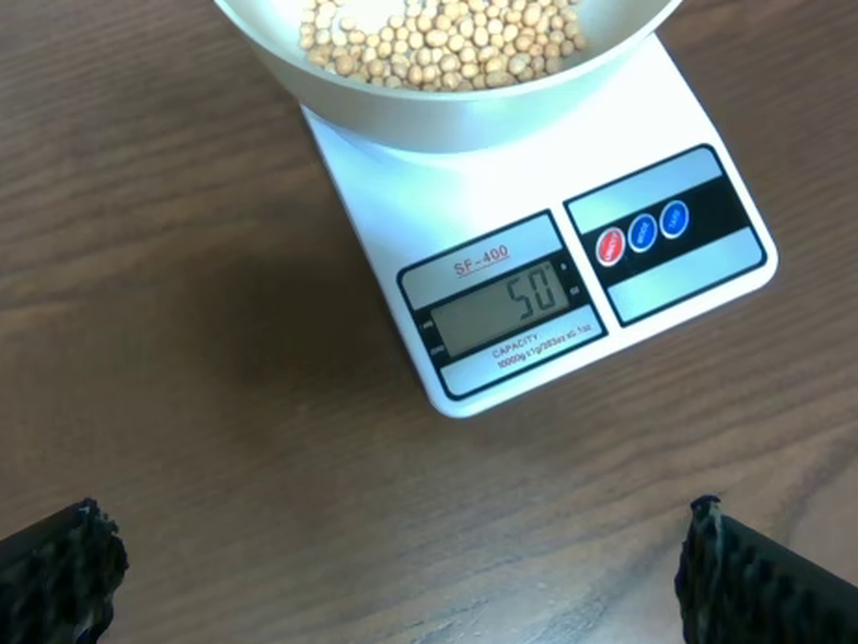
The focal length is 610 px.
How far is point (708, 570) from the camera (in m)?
0.091
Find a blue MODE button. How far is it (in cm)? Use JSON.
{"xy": [673, 219], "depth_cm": 23.9}
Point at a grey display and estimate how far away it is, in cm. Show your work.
Location: (520, 297)
Endpoints: (441, 334), (560, 282)
Size in pixels = sqrt((560 - 441)^2 + (334 - 282)^2) = 130 px
Actual size: about 5.1 cm
Depth = focal length * actual size / size in pixels = 610 * 5.1 / 130 = 23.9 cm
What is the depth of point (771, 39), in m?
0.280
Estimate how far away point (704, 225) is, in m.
0.239
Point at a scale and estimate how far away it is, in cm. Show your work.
Location: (558, 242)
Endpoints: (374, 269), (711, 122)
Size in pixels = sqrt((711 - 374)^2 + (269 - 122)^2) = 368 px
Actual size: about 15.0 cm
Depth = focal length * actual size / size in pixels = 610 * 15.0 / 368 = 24.9 cm
